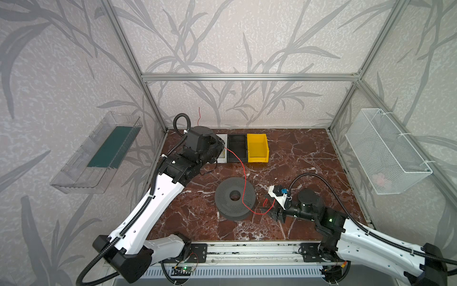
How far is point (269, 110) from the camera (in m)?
1.175
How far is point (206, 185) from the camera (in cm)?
95.8
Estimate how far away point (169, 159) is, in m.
0.471
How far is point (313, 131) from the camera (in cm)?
123.1
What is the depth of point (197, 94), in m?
1.076
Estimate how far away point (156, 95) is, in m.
1.069
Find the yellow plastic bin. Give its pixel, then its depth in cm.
(257, 144), 114.0 cm
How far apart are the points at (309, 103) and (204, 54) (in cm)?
70.6
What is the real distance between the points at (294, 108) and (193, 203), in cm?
85.4
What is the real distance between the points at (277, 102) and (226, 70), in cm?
38.2
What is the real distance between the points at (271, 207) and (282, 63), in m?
0.732
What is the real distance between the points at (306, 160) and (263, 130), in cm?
34.7
